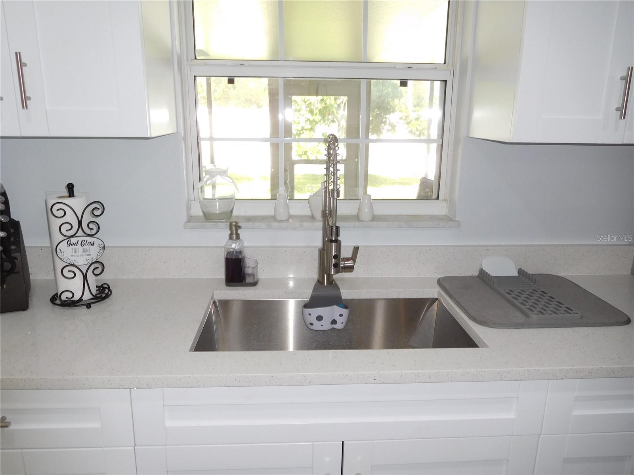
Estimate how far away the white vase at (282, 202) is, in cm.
154.7
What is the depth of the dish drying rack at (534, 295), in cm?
138.2
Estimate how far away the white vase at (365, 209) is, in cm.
154.8
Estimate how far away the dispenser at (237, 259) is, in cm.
146.4
